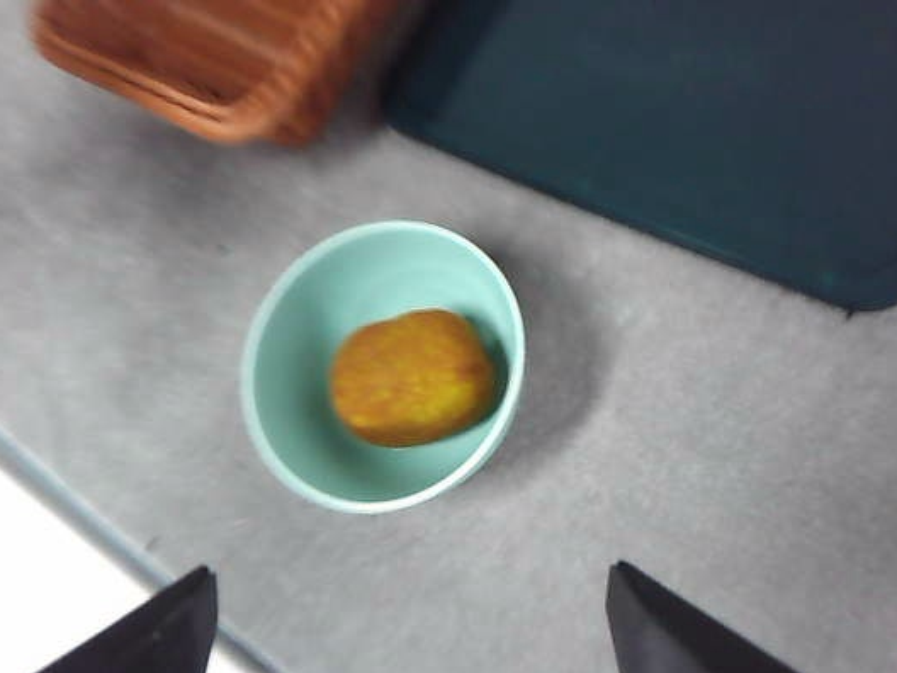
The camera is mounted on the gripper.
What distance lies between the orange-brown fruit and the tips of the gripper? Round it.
0.19 meters.
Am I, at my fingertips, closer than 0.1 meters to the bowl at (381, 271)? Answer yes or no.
No.
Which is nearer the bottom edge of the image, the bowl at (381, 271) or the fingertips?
The fingertips.
